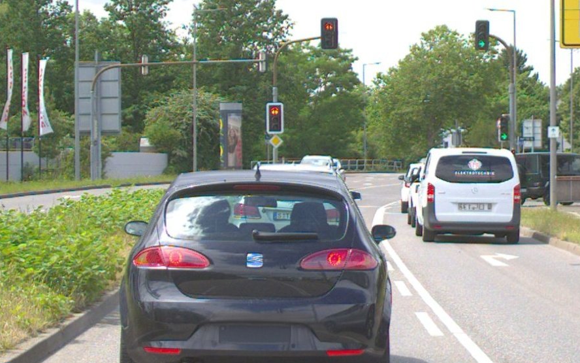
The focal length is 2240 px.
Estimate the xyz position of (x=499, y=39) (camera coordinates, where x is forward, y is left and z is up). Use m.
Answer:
(72.68, -6.81, 4.59)

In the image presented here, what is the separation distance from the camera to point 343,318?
13372 mm

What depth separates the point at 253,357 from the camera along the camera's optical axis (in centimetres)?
1334

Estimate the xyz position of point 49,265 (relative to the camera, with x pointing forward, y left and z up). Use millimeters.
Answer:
(20257, 2172, -755)

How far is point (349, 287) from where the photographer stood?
13539 millimetres

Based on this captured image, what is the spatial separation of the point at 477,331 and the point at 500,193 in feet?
74.2

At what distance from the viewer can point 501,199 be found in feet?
140

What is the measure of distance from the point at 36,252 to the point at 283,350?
7100mm

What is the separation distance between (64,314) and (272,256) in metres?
5.10

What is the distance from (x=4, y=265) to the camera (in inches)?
782

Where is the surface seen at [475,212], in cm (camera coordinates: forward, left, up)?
(4264, -353, -58)

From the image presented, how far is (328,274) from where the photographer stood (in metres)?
13.5

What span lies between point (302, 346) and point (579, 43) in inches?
1418

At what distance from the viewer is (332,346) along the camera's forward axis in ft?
43.7

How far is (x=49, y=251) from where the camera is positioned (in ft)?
66.7

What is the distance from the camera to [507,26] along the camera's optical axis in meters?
72.6

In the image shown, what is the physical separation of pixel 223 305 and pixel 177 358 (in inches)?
16.8
